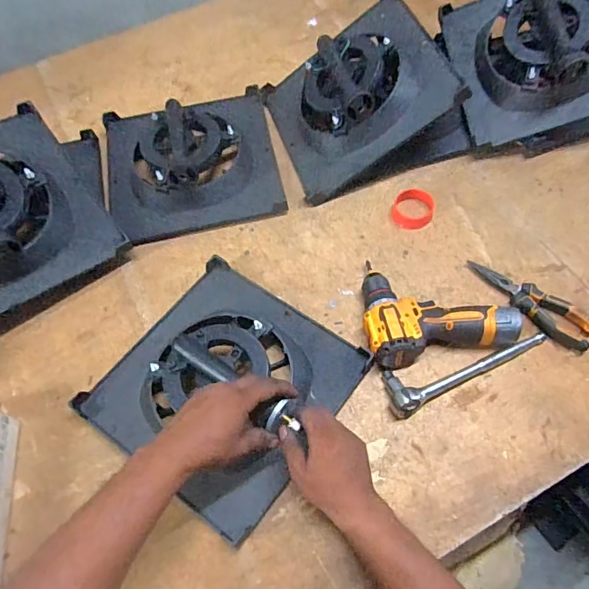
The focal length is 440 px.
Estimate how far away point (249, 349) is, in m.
0.538
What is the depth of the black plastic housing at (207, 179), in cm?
75.9
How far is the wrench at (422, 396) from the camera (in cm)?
61.2
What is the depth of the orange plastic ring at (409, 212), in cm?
73.4
